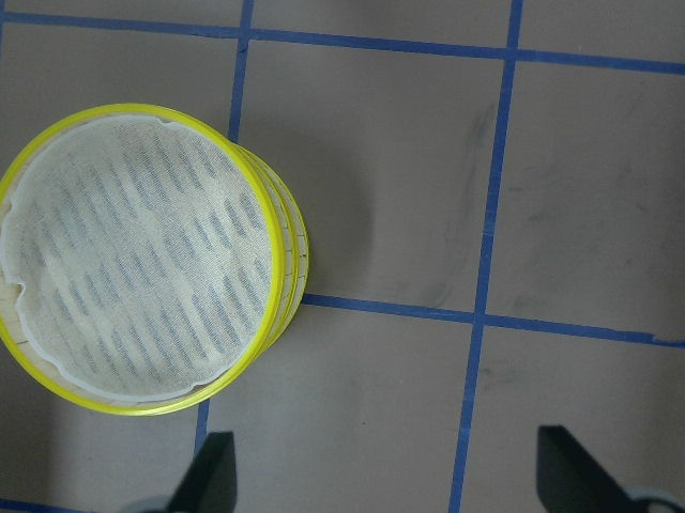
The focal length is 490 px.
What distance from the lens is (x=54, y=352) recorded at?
14.72 inches

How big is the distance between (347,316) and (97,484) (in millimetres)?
299

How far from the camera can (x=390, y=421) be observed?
458 mm

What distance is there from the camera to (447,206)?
0.448m

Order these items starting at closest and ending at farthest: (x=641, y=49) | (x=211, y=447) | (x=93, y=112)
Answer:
(x=211, y=447) → (x=93, y=112) → (x=641, y=49)

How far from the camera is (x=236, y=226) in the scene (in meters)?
0.372

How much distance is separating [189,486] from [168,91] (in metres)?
0.428

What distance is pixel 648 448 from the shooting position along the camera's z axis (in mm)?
442

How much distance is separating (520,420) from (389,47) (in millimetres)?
359

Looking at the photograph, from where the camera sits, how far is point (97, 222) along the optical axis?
1.247ft

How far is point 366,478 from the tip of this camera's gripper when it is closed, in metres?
0.338

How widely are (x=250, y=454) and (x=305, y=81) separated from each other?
0.354 meters

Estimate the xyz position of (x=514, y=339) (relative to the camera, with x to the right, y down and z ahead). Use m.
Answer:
(0.149, 0.078, 0.447)

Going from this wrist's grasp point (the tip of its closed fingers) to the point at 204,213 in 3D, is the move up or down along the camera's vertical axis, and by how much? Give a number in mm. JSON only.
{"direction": "up", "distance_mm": 90}

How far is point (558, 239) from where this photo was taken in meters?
0.441

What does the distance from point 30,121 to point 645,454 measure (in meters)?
0.654

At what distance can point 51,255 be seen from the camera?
1.259ft

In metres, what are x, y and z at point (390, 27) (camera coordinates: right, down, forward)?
(0.037, -0.204, 0.446)

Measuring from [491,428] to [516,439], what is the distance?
0.080 ft

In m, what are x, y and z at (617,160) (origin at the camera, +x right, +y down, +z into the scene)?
(0.236, -0.082, 0.435)

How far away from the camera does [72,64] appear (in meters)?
0.471

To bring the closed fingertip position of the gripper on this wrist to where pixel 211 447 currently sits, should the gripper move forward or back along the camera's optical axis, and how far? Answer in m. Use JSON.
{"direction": "back", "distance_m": 0.028}

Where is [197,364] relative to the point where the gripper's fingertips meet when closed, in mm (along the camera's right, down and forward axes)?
(-126, 25, 216)

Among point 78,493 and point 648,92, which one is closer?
point 648,92

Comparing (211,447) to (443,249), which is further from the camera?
(443,249)

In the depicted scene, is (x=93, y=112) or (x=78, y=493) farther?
(x=78, y=493)

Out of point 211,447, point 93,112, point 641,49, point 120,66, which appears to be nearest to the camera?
point 211,447
